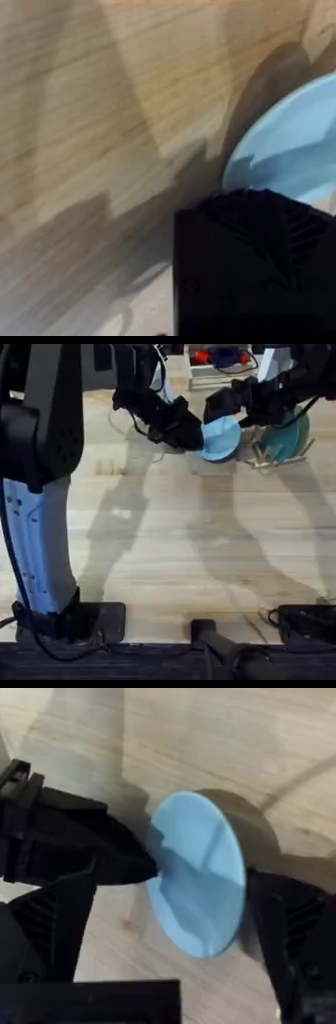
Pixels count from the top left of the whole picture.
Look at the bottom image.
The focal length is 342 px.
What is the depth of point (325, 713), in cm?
20.8
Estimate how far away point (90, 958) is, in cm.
33.8
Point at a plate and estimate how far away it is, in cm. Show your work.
Position in the image: (196, 883)
Edge pixels: (195, 792), (198, 956)
Apparent size = sqrt((198 - 195)^2 + (956 - 792)^2) = 164 px
Actual size: about 11.3 cm
Distance from the camera = focal length * actual size / apparent size = 342 * 11.3 / 164 = 23.6 cm
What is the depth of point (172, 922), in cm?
26.2
